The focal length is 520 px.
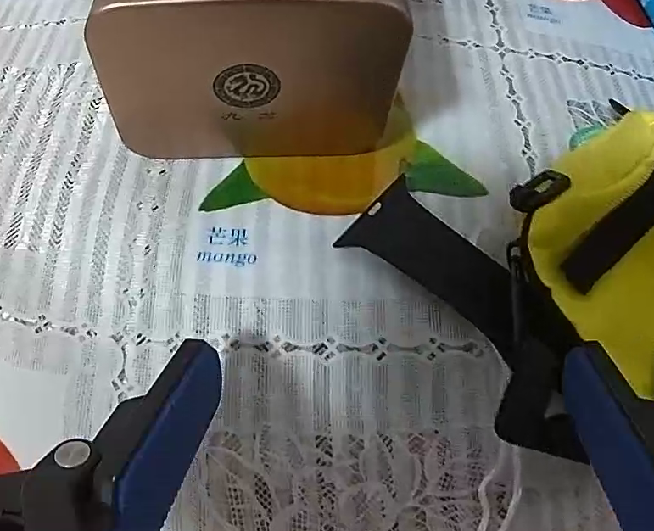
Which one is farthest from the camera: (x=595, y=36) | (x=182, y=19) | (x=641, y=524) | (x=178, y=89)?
(x=595, y=36)

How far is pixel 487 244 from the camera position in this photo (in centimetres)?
15.3

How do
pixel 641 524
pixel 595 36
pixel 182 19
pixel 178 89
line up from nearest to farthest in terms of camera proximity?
pixel 641 524, pixel 182 19, pixel 178 89, pixel 595 36

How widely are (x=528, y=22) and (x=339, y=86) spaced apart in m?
0.120

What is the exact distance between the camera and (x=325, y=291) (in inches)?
5.65

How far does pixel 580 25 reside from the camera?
19.9 centimetres

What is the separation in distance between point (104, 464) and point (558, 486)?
0.378 ft

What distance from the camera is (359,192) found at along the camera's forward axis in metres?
0.157

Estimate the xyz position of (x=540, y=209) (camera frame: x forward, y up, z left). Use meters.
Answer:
(0.124, 0.014, -0.054)

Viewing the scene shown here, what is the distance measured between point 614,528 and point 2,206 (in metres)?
0.209

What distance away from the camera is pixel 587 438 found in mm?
94

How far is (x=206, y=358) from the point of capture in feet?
0.365

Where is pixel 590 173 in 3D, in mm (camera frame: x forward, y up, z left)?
(124, 24, -70)

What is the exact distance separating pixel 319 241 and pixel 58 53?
0.125 metres

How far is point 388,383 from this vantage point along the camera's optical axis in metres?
0.136

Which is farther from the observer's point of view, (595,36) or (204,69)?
(595,36)

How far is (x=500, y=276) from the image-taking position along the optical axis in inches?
5.66

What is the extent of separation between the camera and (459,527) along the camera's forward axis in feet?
0.399

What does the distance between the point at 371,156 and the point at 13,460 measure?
141mm

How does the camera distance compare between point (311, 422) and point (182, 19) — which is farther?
point (311, 422)

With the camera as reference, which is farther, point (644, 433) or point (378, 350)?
point (378, 350)

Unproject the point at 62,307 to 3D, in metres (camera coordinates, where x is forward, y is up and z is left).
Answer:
(0.134, -0.013, 0.075)

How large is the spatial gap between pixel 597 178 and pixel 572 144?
0.181 ft
